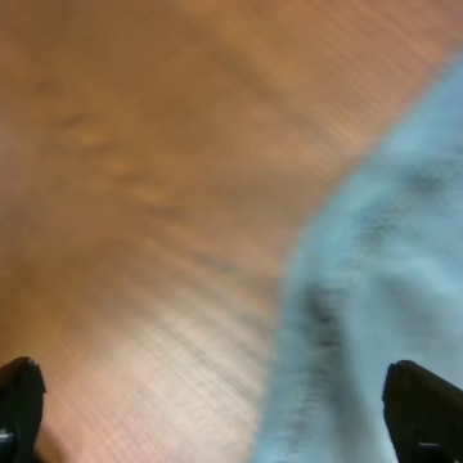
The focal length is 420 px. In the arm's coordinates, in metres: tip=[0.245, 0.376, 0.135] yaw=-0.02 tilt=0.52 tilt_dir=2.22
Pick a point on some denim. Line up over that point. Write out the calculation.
Denim: pixel (457, 275)
Where the gripper would land: (298, 287)
Offset right in the picture ≈ 0.076 m
Offset up in the picture ≈ 0.011 m
Picture right, in the arm's axes = (cos(yaw), sin(yaw)) = (cos(-0.02), sin(-0.02)) = (1.000, -0.020)
Picture up, in the arm's axes = (-sin(yaw), cos(yaw)) = (0.020, 1.000)
Move = offset right × picture right + offset up × picture up = 0.076 × (1.000, -0.020) + 0.011 × (0.020, 1.000) = (0.076, 0.009) m
Target = tip + move = (0.245, 0.376) + (0.076, 0.009) = (0.321, 0.385) m
Distance to move = √(0.076² + 0.009²) = 0.077 m
Already lined up (within 0.02 m)? 0.077 ≥ 0.02, so no
